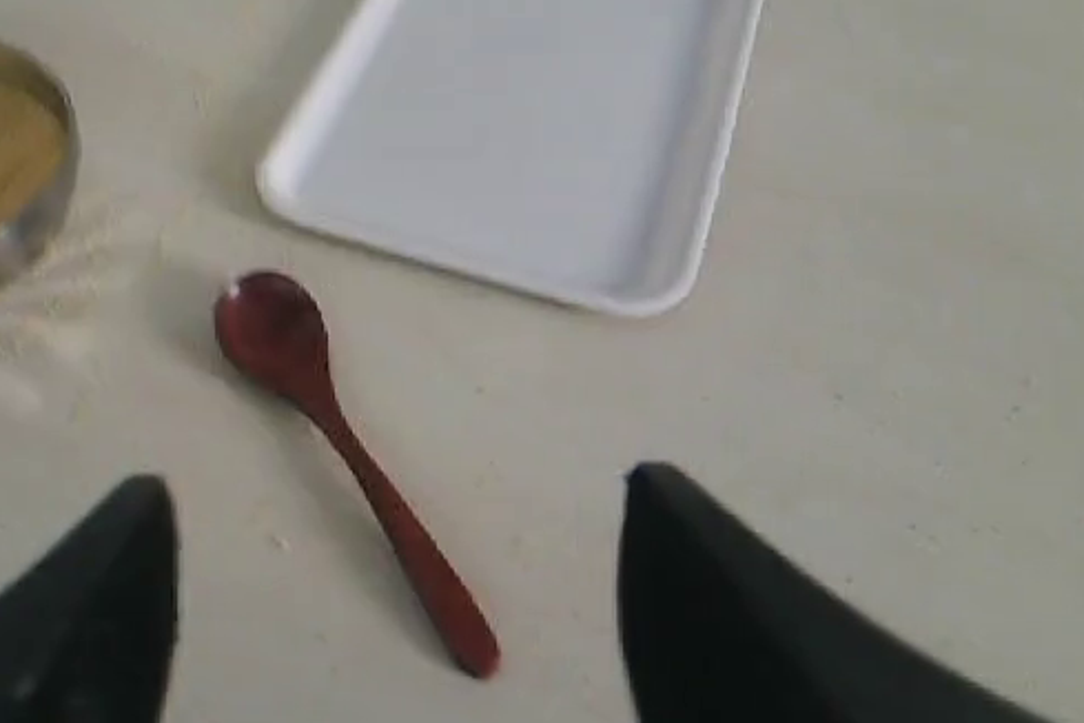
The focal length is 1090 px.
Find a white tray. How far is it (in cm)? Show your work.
Pixel: (517, 118)
Edges: (335, 48), (727, 146)
Span in pixels = sqrt((727 - 335)**2 + (146 - 48)**2) = 404 px
Physical span ~ 19.2 cm
Depth = focal length * physical span / span in pixels = 1090 * 19.2 / 404 = 51.8 cm
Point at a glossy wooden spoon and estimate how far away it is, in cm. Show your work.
Pixel: (271, 329)
Edges: (235, 282), (476, 603)
Span in pixels = sqrt((476 - 235)**2 + (603 - 282)**2) = 401 px
Physical span ~ 15.6 cm
Depth = focal length * physical span / span in pixels = 1090 * 15.6 / 401 = 42.4 cm
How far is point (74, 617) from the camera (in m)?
0.08
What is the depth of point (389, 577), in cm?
37.5
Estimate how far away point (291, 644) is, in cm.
36.0
